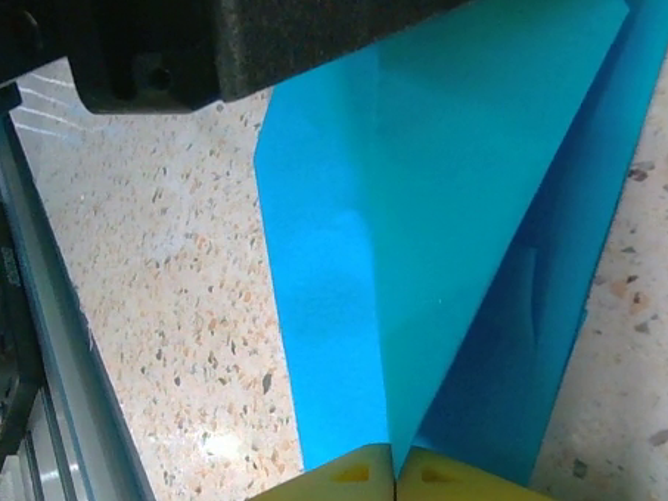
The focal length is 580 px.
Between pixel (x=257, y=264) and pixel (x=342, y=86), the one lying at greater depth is pixel (x=257, y=264).
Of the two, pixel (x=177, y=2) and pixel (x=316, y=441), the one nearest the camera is pixel (x=177, y=2).
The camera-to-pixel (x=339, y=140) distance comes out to 12.7 centimetres.
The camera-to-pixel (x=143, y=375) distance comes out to 19.7 centimetres.
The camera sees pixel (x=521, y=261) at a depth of 8.7 centimetres.
